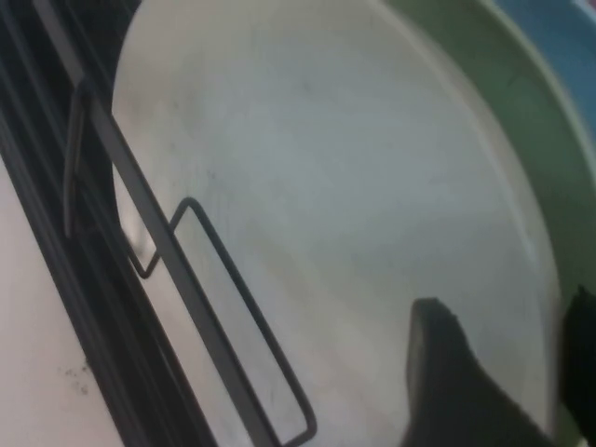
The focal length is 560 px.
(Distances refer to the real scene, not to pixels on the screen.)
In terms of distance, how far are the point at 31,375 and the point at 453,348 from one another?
0.207 m

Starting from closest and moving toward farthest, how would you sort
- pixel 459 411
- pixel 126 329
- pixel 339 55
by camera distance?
pixel 459 411, pixel 339 55, pixel 126 329

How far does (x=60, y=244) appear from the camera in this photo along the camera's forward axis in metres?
0.252

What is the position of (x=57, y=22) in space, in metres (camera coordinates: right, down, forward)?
(-0.069, -0.062, 0.169)

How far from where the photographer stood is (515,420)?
6.6 cm

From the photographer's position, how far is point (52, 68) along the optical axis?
10.80 inches

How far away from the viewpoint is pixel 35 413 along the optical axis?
23.3 cm

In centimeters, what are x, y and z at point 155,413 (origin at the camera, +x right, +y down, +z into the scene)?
(-5.5, 7.5, 23.1)

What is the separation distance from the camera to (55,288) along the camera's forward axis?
0.262m

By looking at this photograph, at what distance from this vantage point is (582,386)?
0.108 metres

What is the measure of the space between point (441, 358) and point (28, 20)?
0.281m

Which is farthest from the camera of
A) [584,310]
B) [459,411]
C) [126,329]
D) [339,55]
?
[126,329]

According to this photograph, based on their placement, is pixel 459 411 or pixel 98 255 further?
pixel 98 255

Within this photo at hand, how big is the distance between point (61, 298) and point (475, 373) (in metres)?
0.221

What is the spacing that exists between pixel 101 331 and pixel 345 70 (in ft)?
0.521

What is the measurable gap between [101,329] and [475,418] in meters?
0.203

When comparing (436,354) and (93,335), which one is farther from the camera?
(93,335)

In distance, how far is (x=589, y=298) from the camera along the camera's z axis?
0.368 feet

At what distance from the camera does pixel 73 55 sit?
0.536ft

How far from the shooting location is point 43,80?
27.1cm

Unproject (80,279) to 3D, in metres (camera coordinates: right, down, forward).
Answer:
(-0.092, 0.022, 0.247)

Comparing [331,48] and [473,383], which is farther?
[331,48]

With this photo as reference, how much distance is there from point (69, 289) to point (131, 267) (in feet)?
0.111
